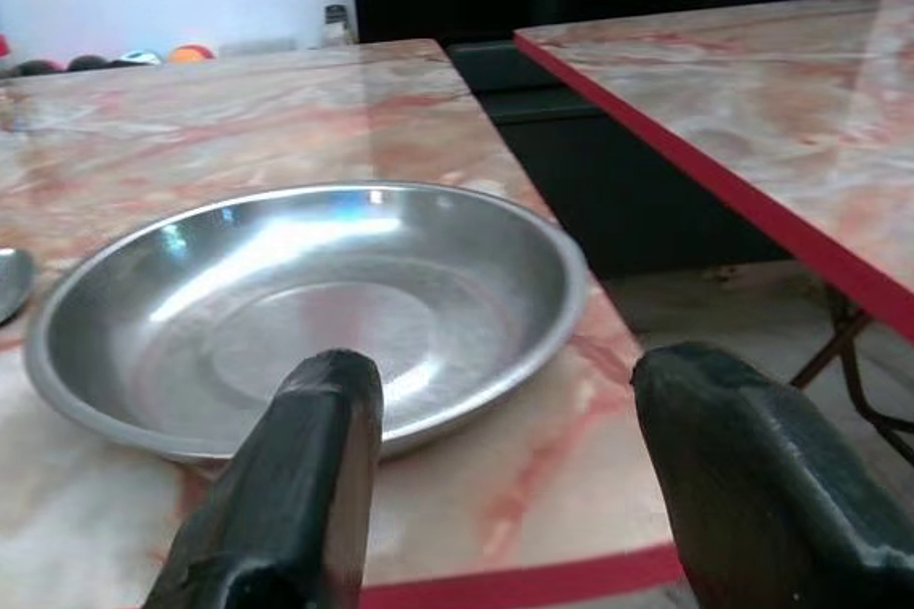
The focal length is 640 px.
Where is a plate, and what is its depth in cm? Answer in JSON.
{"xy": [307, 312], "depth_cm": 25.7}
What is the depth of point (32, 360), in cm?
20.2
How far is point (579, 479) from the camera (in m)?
0.180
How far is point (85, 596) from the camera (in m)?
0.158
